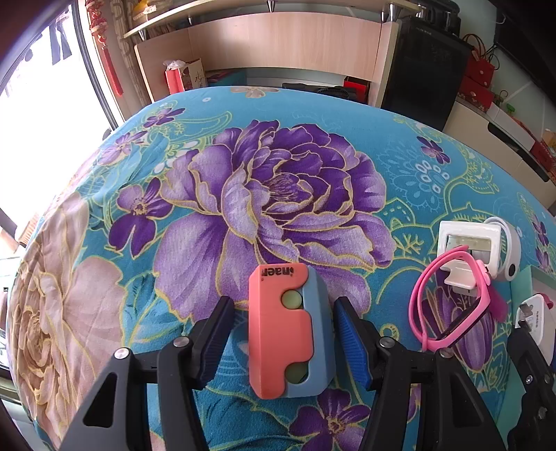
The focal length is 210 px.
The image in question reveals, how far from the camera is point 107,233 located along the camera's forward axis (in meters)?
0.140

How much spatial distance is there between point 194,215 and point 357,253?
119 mm

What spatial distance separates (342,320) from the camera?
99 millimetres

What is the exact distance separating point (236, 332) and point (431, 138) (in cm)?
30.0

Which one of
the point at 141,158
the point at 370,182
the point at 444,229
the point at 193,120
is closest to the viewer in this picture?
the point at 444,229

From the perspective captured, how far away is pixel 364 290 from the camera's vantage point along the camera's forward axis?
4.81 inches

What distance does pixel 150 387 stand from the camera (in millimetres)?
89

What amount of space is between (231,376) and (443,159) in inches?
11.28

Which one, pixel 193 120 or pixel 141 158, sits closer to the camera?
pixel 141 158

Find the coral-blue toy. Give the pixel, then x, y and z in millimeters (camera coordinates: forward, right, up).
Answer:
(287,330), at (94, 2, -40)

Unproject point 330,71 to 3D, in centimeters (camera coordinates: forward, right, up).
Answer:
(91.3, 28.1, 100.7)

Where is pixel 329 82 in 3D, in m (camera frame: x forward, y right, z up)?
(1.102, 0.318, 1.088)

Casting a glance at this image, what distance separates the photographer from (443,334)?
0.093 meters

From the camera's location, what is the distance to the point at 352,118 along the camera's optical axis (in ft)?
0.708

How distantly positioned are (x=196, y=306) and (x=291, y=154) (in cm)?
14.9

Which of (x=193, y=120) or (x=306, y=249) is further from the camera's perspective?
(x=193, y=120)

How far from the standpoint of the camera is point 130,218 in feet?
0.480

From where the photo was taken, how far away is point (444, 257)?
105 mm
